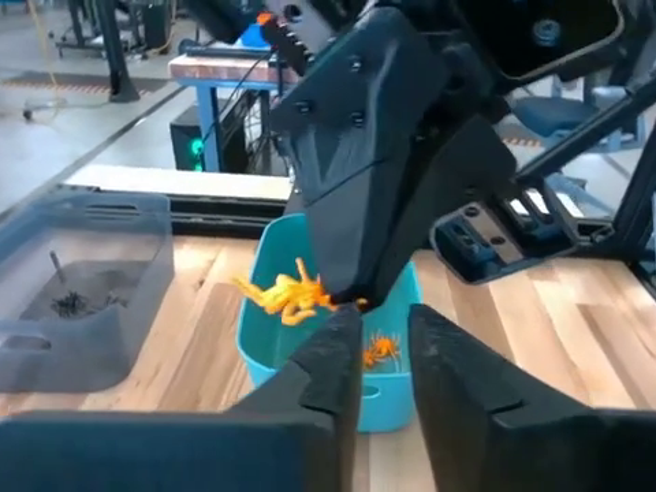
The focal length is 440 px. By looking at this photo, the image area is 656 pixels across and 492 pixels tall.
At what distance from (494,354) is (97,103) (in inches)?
181.76

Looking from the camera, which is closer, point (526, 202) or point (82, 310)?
point (526, 202)

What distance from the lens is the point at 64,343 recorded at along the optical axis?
324mm

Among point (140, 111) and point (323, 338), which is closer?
point (323, 338)

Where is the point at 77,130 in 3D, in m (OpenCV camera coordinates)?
(-1.895, -0.875, 3.436)

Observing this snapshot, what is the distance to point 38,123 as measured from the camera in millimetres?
3567

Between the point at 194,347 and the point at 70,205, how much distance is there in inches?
8.64

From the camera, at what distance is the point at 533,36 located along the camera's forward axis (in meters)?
0.144

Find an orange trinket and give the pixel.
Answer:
(286, 293)

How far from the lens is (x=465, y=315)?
1.465 feet

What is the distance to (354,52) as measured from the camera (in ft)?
0.426

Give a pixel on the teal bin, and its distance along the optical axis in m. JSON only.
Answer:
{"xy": [384, 401], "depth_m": 0.292}

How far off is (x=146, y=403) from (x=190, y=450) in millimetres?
357

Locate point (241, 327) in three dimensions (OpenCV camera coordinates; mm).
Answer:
(-59, 56, 308)

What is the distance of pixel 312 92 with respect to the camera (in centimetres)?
14.1

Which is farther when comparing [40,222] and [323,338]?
[40,222]

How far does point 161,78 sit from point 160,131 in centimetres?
155.1

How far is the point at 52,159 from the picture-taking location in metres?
2.985

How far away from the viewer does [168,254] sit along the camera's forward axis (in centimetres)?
47.2
